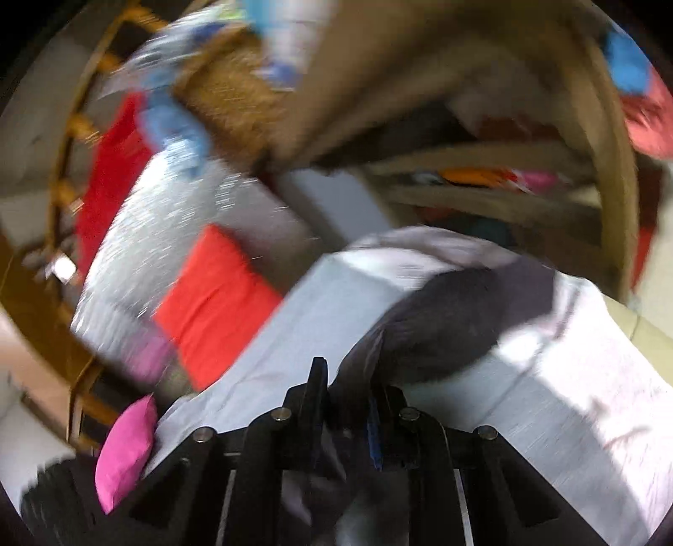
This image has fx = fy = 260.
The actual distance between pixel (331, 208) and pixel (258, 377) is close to 579 millimeters.
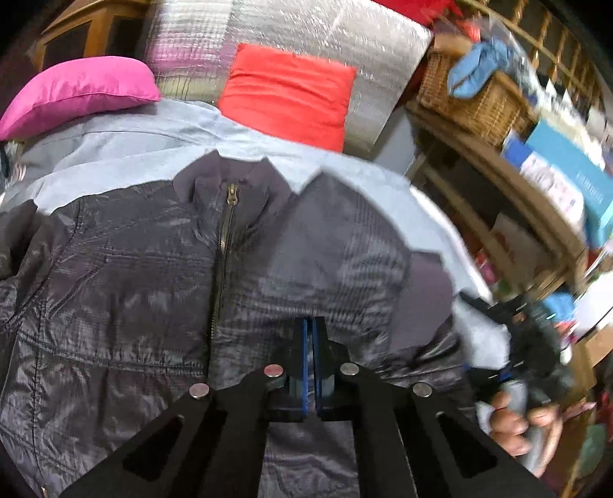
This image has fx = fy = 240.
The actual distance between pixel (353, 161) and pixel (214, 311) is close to 520 millimeters.
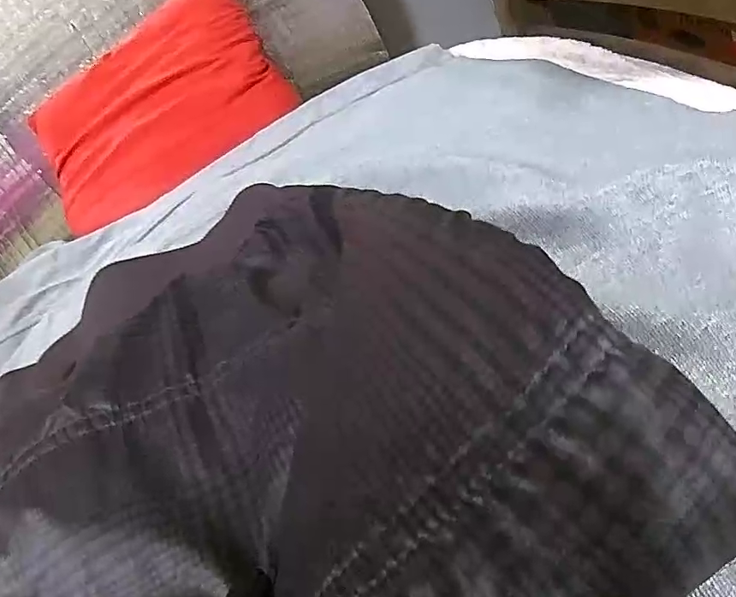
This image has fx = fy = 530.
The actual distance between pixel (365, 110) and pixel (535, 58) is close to 167 millimeters.
